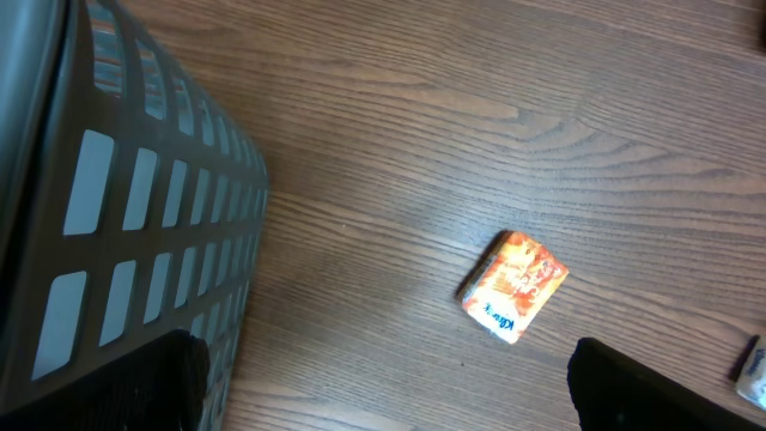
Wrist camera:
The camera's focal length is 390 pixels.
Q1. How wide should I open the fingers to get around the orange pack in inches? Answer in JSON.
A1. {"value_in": 2.2}

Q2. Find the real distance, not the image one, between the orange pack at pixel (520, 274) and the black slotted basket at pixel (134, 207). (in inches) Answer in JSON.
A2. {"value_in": 10.4}

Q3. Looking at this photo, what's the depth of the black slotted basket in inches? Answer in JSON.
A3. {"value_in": 4.7}

